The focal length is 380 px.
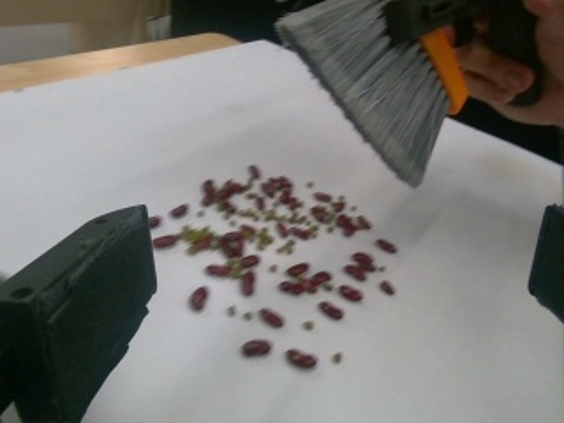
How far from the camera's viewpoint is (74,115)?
0.36 meters

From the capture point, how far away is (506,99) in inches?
10.63

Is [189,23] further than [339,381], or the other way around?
[189,23]

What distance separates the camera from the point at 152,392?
184 mm

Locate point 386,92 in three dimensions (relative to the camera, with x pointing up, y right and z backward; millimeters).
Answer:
(69, 61, -220)

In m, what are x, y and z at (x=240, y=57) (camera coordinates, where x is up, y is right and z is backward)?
(0.226, -0.060, -0.562)

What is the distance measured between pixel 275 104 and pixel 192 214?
22.2cm

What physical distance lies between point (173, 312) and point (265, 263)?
68 millimetres

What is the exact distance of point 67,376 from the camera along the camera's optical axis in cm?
6.2

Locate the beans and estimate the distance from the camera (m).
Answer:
(251, 261), 0.254 m

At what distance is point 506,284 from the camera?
0.941ft

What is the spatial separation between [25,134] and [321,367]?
0.962ft

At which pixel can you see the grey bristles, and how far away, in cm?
[374, 83], 21.5 cm

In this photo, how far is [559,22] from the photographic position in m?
0.21

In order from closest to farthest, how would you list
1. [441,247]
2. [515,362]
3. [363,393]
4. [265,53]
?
[363,393]
[515,362]
[441,247]
[265,53]

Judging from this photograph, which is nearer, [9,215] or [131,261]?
[131,261]

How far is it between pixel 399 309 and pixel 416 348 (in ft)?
0.09

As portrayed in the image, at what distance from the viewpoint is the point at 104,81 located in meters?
0.42

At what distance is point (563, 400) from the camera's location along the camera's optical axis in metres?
0.22
